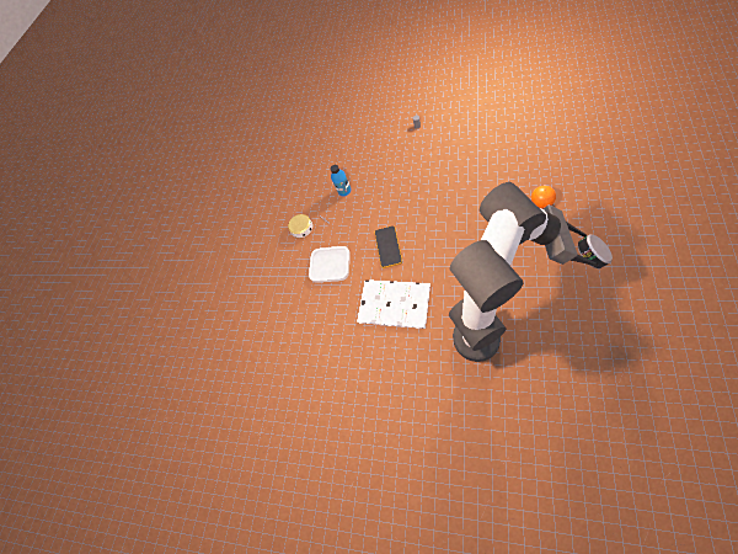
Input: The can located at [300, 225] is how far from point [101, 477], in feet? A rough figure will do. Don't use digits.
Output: Three feet.
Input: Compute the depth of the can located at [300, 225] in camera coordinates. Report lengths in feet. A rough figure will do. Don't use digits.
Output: Five feet.
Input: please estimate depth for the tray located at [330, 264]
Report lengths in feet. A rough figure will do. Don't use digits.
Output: Four feet.
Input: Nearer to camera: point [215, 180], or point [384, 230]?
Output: Point [384, 230].
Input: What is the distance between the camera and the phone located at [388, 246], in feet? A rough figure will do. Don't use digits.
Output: Four feet.
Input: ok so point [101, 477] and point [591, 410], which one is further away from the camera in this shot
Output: Point [101, 477].
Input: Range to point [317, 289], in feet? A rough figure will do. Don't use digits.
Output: Four feet.
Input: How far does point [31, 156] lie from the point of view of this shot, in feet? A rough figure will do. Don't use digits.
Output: Seven feet.
